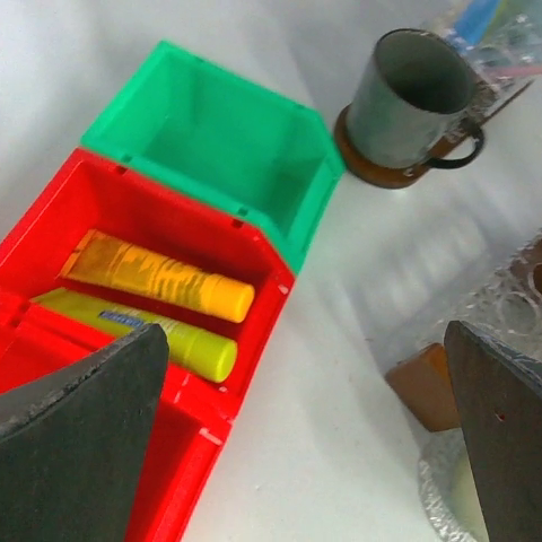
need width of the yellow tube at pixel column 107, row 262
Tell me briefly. 0.032 meters
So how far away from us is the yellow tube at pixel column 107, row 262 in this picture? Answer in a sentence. It's 0.365 meters away.
